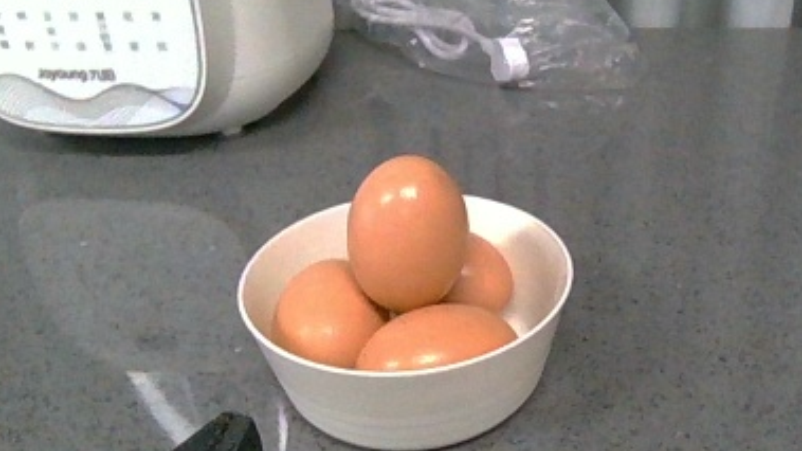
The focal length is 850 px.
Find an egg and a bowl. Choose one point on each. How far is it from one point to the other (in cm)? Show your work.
Egg: at (405, 217), depth ≈ 28.1 cm
Bowl: at (396, 411), depth ≈ 26.7 cm
Difference across the image ≈ 6.2 cm
Depth difference = 28.1 - 26.7 = 1.4 cm
Straight-line distance = √(difference across the image² + depth difference²) = √(6.2² + 1.4²) = 6.4 cm
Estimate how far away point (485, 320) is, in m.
0.29
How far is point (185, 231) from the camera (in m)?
0.42
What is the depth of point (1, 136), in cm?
53.4
